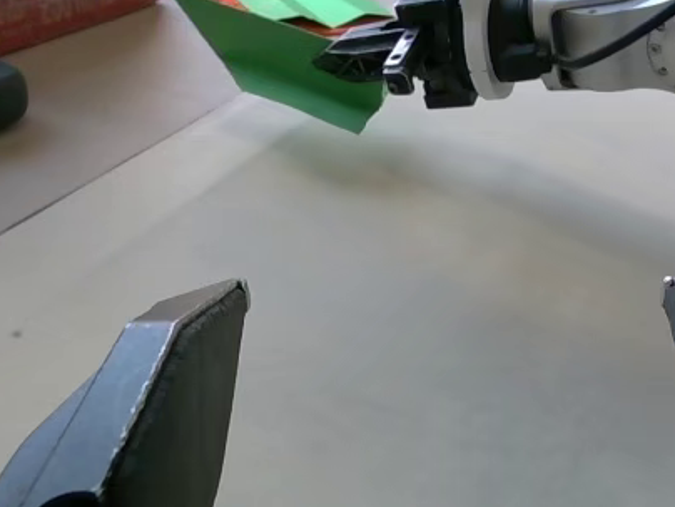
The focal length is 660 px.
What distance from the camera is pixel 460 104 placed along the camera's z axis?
374mm

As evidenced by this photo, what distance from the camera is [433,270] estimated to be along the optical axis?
0.325 metres

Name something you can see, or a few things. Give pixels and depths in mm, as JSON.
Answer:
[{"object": "folded bright green paper airplane", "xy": [281, 61], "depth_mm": 407}]

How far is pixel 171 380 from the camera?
0.072 meters

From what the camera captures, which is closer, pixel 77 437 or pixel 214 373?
pixel 77 437

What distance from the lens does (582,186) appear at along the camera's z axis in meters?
0.394

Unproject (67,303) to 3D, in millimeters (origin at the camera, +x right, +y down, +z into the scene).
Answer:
(-115, 22, 295)

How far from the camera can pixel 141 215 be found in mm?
354

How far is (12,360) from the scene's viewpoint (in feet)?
0.880

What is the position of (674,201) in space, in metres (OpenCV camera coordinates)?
(0.206, -0.032, 0.384)

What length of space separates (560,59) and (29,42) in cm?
38.6

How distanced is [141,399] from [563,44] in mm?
309

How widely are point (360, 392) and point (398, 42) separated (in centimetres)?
19.0

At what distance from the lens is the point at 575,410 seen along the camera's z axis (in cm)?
25.5

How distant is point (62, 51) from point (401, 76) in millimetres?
331

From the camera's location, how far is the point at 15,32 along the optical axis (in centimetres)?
49.4

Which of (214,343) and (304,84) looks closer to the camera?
(214,343)

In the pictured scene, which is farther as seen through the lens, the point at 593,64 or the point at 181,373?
the point at 593,64
